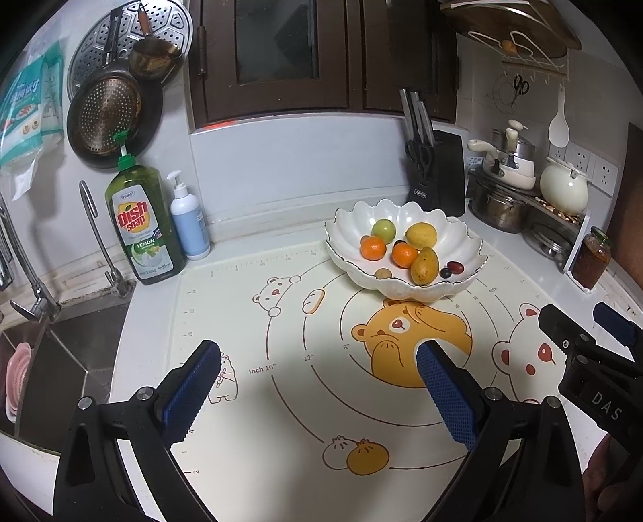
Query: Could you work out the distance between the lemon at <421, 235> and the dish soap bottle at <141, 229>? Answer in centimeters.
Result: Around 51.2 cm
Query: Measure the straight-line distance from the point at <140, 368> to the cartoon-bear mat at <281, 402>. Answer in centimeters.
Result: Around 21.6 cm
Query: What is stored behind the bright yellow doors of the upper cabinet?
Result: The cabinet doors are dark brown, not yellow
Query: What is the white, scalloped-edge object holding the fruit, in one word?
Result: Bowl
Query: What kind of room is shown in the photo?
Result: A kitchen
